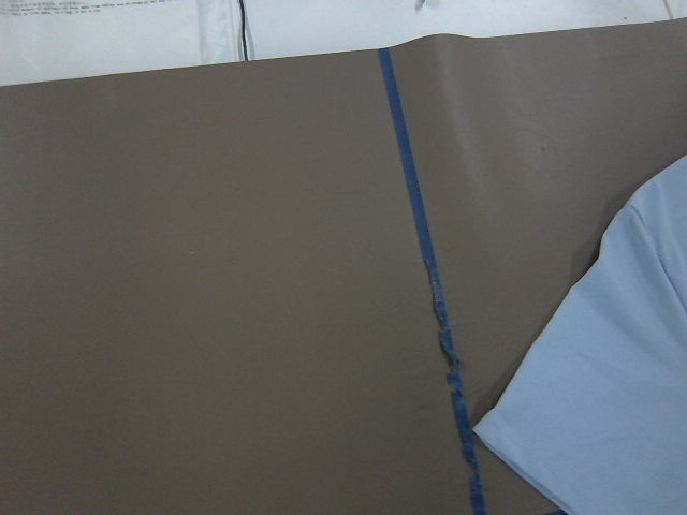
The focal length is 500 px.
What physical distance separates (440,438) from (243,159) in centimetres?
26.5

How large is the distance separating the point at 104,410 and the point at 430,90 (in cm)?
36.4

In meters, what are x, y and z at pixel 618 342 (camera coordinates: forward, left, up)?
(0.394, -0.217, -0.065)

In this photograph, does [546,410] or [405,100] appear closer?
[546,410]

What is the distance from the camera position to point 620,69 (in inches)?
18.30

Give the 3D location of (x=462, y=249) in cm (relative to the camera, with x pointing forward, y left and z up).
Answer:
(40.4, -9.5, 0.9)

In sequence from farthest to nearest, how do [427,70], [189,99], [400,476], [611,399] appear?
[427,70]
[189,99]
[611,399]
[400,476]

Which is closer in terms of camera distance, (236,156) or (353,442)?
(353,442)

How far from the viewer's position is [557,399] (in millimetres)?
378

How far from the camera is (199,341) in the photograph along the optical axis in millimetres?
367

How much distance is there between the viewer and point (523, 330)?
39.1 cm

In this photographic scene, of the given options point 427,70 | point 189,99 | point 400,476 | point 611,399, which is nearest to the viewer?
point 400,476

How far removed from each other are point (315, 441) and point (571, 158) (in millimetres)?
319

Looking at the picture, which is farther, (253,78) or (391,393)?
(253,78)

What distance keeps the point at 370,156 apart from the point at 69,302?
0.849ft

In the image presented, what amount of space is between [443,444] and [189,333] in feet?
0.666

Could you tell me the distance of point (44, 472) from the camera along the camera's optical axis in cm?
33.5

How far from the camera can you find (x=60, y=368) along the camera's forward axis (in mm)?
353

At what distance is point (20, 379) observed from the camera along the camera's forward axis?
13.75 inches

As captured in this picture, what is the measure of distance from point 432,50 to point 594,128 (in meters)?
0.161

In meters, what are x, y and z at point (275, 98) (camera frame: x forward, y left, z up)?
(0.425, 0.058, 0.138)

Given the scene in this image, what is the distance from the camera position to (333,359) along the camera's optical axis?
0.372m

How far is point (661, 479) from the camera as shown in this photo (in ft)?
1.212
